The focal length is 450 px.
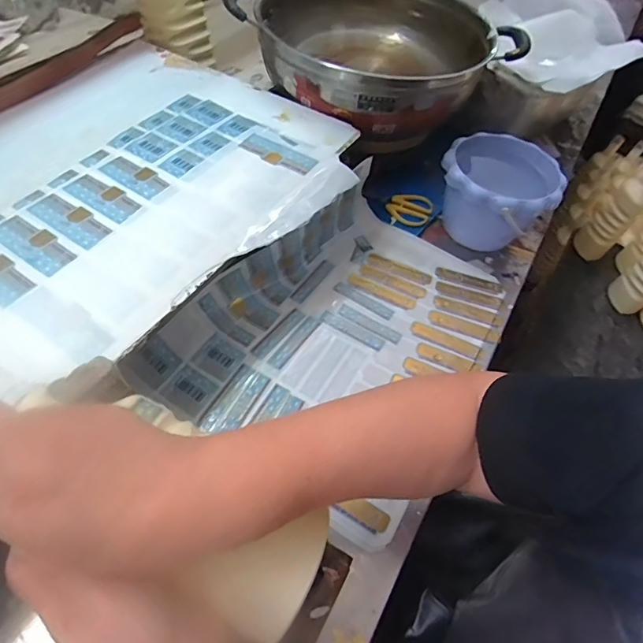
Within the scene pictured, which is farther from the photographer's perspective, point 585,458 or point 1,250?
point 1,250

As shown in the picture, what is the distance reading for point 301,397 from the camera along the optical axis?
492mm

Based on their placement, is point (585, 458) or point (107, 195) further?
point (107, 195)

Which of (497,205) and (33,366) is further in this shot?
(497,205)

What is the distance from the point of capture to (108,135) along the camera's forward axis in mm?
530

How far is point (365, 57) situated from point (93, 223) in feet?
1.626

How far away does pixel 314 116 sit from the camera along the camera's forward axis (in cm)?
57.3

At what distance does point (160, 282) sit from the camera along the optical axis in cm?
40.3

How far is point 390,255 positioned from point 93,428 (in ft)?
1.603

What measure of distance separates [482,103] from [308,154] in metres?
0.393

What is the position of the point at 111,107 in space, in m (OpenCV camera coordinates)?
(-0.266, -0.271, 0.567)

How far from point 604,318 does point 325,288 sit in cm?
69.1

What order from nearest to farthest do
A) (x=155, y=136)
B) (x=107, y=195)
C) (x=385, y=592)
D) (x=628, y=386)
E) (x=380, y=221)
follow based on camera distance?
(x=628, y=386) → (x=385, y=592) → (x=107, y=195) → (x=155, y=136) → (x=380, y=221)

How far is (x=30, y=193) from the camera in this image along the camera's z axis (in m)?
0.463

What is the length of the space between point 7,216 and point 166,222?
0.520 feet

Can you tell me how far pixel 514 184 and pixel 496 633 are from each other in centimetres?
59.2

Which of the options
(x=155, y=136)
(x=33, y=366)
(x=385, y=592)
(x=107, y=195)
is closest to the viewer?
(x=33, y=366)

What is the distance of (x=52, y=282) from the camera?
15.74 inches

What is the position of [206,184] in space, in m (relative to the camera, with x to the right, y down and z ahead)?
(-0.124, -0.147, 0.482)

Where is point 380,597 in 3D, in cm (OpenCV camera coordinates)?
(5.2, 24.6, 39.7)

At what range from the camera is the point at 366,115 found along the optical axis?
22.31 inches

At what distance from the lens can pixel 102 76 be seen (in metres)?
0.606

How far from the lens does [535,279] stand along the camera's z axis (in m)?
1.325
